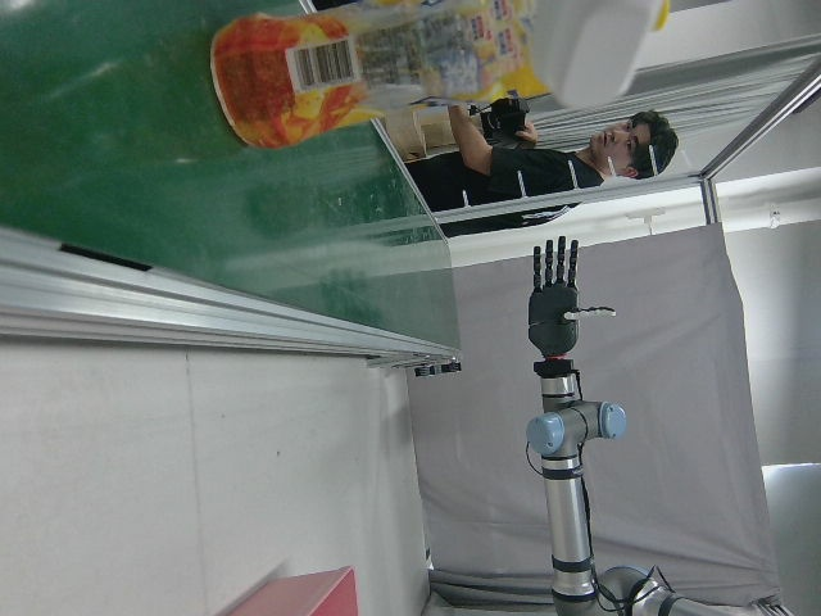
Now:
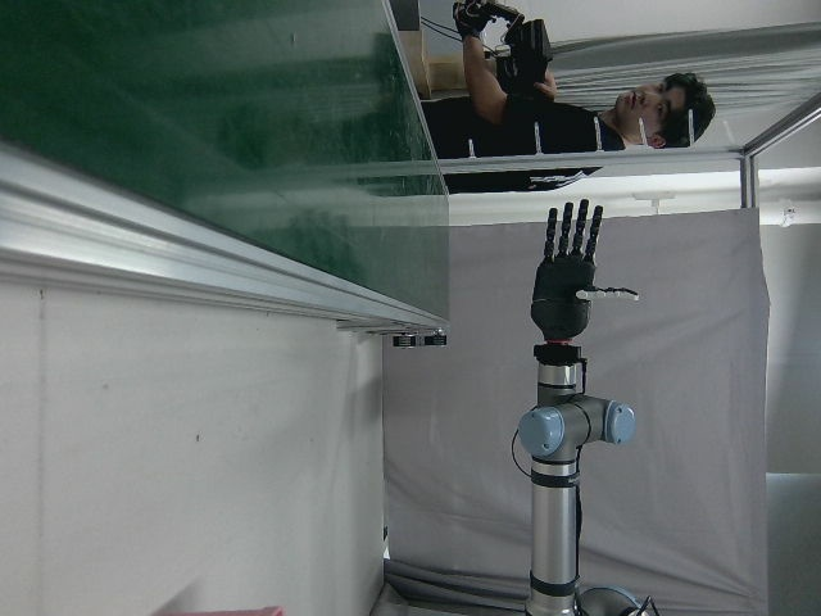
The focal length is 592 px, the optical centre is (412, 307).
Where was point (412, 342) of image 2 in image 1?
[431, 371]
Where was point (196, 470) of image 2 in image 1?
[280, 476]
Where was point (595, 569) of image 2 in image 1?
[617, 558]
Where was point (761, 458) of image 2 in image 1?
[753, 443]
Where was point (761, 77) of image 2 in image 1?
[725, 98]
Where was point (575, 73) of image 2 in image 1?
[555, 114]
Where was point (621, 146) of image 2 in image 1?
[597, 182]
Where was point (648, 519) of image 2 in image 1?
[660, 508]
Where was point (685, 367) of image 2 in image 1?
[675, 369]
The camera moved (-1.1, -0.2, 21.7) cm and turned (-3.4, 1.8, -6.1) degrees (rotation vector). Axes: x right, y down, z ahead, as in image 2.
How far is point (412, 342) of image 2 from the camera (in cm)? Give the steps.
In image 1: (431, 371)
Lens distortion: small
Corrected for the turn = (431, 371) rotated by (3.4, -1.8, 6.1) degrees = (407, 336)
Shift in y = 336 - 342 = -6 px, too small to triangulate
Estimated depth ≈ 123.4 cm
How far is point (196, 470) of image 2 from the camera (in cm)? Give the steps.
In image 1: (280, 476)
Lens distortion: small
Corrected for the turn = (280, 476) rotated by (3.4, -1.8, 6.1) degrees = (247, 424)
Shift in x = 247 - 196 = 51 px
Pixels from centre = 247 - 412 = -165 px
Depth = (focal length · move right - pixels from centre · move ahead) / shift = (592 · (-1.1) - (-165) · 21.7) / 51 = (-651.2 - (-3580.5)) / 51 = 2929.3 / 51 = 57.4 cm
